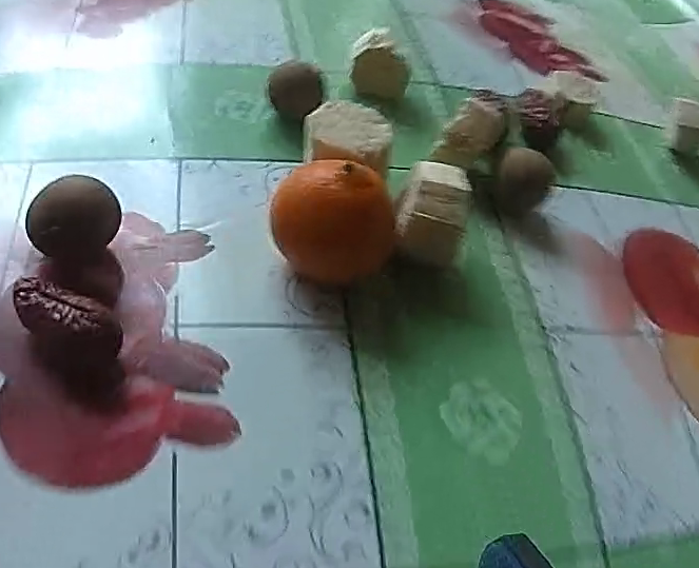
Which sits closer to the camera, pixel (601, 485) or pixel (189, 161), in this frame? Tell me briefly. Weighing pixel (601, 485) against pixel (189, 161) for camera distance, the nearer is pixel (601, 485).
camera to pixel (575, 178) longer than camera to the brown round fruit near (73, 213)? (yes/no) yes
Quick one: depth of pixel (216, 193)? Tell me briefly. The distance from the camera to pixel (216, 193) is 7.9 inches.
